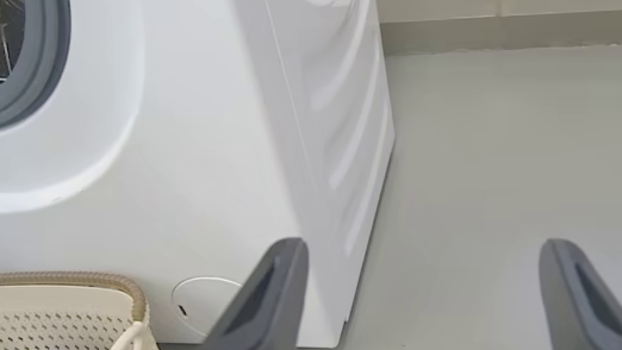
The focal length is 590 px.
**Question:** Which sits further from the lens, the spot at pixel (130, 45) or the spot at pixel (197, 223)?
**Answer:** The spot at pixel (197, 223) is further.

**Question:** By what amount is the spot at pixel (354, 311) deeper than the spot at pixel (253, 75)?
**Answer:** I'd say 24.7 centimetres.

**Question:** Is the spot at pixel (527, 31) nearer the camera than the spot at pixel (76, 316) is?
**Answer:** no

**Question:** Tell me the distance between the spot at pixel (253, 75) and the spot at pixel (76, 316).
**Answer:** It's about 36.2 centimetres.

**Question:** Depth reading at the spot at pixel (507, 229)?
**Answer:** Close to 73.2 centimetres.

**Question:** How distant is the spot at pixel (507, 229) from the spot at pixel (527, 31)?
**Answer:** ~53.0 centimetres

